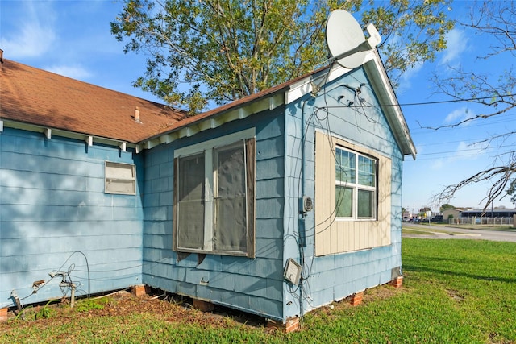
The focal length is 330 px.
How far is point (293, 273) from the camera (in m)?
4.289
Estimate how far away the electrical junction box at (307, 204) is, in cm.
458.2
